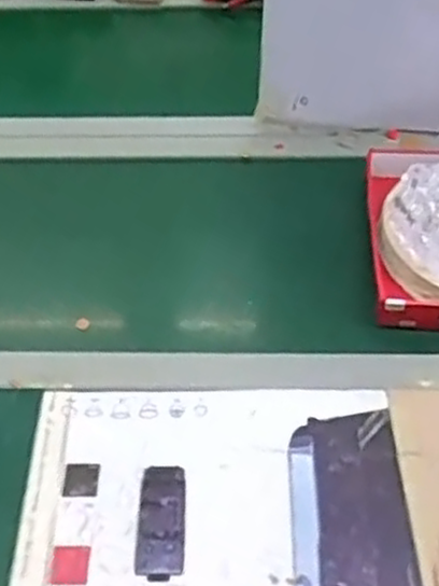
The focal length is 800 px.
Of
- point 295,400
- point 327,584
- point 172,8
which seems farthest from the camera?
point 172,8

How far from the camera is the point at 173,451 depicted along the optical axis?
28.31 inches

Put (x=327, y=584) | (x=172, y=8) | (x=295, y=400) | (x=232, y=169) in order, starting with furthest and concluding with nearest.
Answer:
(x=172, y=8)
(x=232, y=169)
(x=295, y=400)
(x=327, y=584)

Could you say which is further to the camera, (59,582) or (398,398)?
(398,398)

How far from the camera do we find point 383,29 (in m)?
0.865

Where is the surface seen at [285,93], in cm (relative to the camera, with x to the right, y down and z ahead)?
(8.2, -24.7, 97.1)

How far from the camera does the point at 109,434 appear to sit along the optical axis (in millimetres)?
732

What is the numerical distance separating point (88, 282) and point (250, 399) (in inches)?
18.36

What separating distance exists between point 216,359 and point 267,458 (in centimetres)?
10.4

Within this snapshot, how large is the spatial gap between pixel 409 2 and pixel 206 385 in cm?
45.9

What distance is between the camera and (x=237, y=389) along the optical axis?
29.81 inches

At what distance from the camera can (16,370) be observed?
0.773 meters

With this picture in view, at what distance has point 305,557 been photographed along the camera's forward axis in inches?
26.04

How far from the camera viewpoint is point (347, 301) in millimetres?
1065

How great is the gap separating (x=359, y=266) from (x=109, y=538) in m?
0.500

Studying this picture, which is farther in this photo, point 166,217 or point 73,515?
point 166,217

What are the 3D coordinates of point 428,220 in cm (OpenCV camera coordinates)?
(20.2, -7.1, 77.4)

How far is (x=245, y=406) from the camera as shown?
748mm

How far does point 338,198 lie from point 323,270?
0.366 feet

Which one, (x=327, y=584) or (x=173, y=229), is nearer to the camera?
(x=327, y=584)

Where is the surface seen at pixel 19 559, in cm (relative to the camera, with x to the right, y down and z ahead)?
(-16.2, 21.4, 66.9)

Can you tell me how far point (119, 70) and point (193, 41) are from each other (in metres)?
0.137

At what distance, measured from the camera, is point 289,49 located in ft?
3.012
